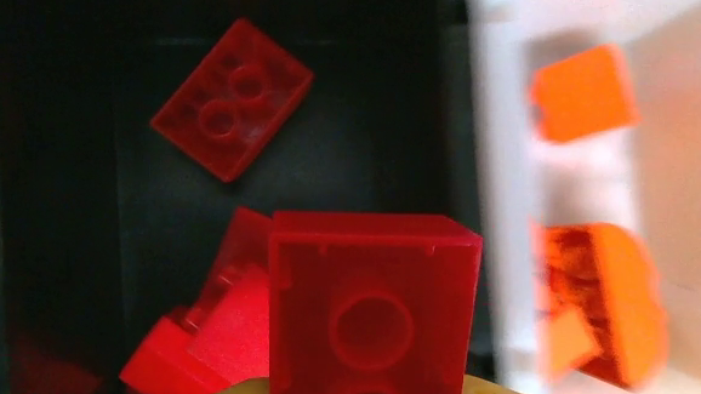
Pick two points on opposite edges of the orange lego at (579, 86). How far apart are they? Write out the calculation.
Actual size: about 3.0 cm
Opposite edges: (572, 57), (592, 132)
Apparent size = sqrt((592 - 572)^2 + (132 - 57)^2) = 78 px
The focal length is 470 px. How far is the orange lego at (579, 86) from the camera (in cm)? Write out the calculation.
Distance from the camera = focal length * actual size / apparent size = 470 * 3.0 / 78 = 18.1 cm
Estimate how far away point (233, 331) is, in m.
0.14
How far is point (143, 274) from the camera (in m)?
0.17
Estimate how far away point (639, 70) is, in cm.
20.5
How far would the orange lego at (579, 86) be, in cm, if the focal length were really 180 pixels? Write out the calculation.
Distance from the camera = focal length * actual size / apparent size = 180 * 3.0 / 78 = 6.9 cm
